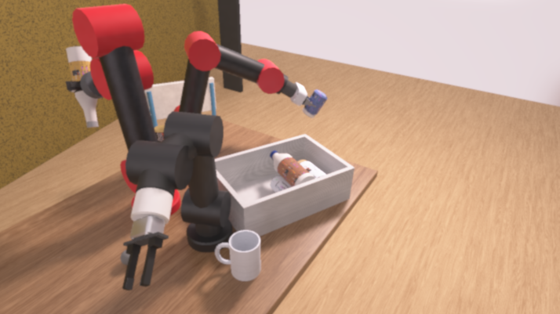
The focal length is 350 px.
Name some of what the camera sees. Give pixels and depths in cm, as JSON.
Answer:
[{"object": "mug", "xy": [242, 260], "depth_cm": 81.0}, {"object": "bottle", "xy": [290, 169], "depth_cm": 106.9}, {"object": "jar", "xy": [317, 102], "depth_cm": 136.9}]

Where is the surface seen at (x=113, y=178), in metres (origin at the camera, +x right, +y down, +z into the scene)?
(-0.563, 0.075, 1.208)

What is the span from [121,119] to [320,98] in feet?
2.389

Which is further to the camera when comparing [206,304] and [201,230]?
[201,230]

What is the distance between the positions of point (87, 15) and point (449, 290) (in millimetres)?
2039

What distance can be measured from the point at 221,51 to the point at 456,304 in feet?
5.666

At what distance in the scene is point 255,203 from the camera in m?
0.914

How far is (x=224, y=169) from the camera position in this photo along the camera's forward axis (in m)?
1.123

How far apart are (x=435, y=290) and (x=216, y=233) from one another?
1.509 m

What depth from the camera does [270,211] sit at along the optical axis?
3.143ft

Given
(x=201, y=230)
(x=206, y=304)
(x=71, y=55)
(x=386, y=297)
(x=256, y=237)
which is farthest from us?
(x=386, y=297)

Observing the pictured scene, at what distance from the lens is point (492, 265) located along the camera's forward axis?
2.058 m

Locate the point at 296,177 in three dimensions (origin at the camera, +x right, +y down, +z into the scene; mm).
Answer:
(48, 61, 1044)

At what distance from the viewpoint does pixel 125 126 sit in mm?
918

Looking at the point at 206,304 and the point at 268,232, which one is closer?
the point at 206,304

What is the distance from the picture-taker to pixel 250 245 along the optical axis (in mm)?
879

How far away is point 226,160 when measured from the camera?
43.70 inches

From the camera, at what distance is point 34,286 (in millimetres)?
826
